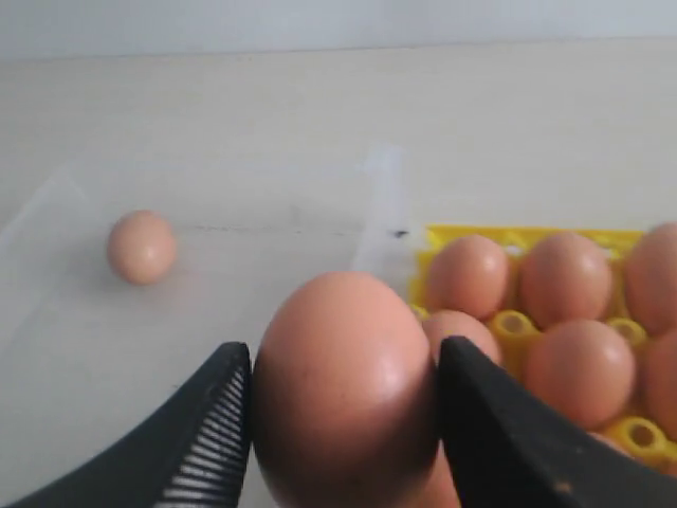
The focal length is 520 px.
From where this photo was taken, how far away is the point at (645,112)? No need to be exact.
about 16 inches
Does this frame include the brown egg? (yes/no)
yes
Estimate the distance from the camera to the point at (264,388). No need to be exact.
about 4 inches
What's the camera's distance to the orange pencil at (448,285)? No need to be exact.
I'd need a view that shows the orange pencil, and this one doesn't.
